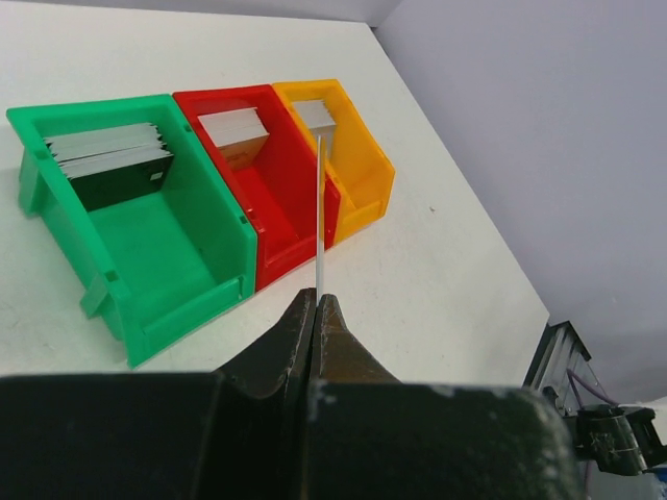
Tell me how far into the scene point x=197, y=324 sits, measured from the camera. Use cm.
32.7
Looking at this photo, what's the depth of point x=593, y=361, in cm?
84.2
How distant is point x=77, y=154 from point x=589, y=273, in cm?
85.4
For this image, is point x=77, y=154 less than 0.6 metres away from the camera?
yes
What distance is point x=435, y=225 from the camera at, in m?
0.680
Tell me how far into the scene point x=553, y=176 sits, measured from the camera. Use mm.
768
